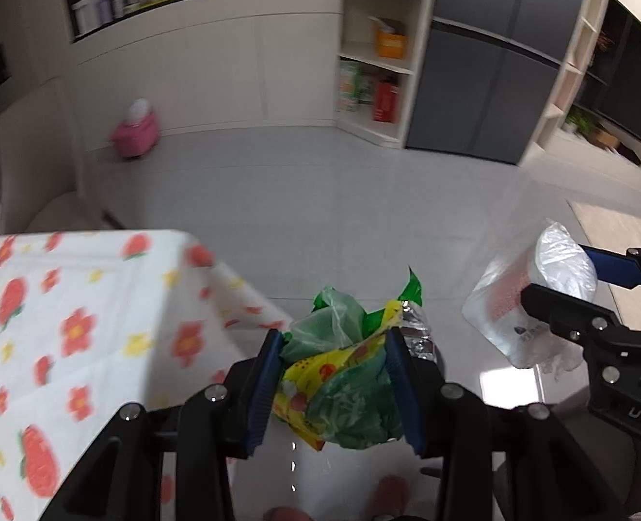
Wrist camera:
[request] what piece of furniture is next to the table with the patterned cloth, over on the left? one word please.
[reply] chair
[request] Using depth, how far is pixel 539,93 from pixel 320,67? I need it in feet. Reply in plain English.
[reply] Pixel 539,93 and pixel 320,67 sit about 4.2 feet from each other.
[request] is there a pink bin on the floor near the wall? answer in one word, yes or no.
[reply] yes
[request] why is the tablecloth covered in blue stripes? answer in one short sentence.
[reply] the tablecloth isn't blue striped, it's white with red and yellow fruit and flower prints.
